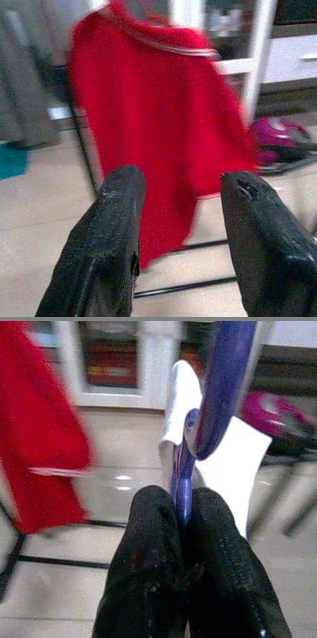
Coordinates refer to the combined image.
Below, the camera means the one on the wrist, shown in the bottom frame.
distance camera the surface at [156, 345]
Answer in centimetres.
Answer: 103.7 cm.
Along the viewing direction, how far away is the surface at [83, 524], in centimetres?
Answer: 89.6 cm.
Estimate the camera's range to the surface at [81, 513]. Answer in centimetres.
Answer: 82.1 cm.
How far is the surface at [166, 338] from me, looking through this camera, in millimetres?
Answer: 1020 mm.
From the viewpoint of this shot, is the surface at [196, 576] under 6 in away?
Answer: Yes.
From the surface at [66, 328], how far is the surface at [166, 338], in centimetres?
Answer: 34.9 cm.
